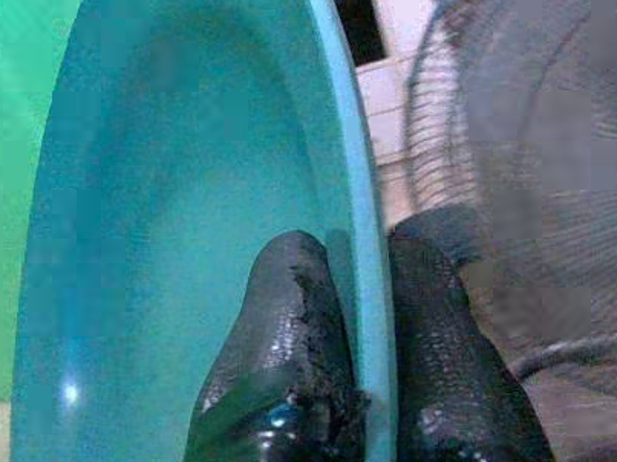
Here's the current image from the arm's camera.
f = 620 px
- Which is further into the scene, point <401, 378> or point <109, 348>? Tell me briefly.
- That would be point <109, 348>.
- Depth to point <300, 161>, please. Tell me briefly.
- Its depth is about 11.3 centimeters.
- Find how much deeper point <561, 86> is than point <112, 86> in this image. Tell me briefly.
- I'd say 22.1 centimeters.
